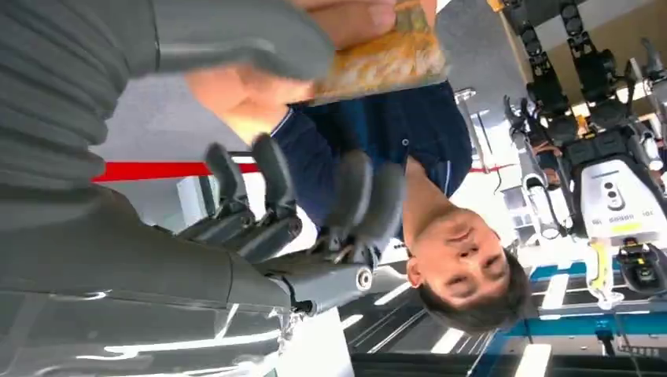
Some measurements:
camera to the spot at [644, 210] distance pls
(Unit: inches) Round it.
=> ~63 inches
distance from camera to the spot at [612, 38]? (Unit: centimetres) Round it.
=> ~242 centimetres
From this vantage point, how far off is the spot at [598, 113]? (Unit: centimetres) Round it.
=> ~173 centimetres
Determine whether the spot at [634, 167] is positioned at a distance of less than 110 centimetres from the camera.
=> No
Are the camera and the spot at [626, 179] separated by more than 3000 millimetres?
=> No
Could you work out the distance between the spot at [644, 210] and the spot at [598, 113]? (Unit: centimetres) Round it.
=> ~52 centimetres
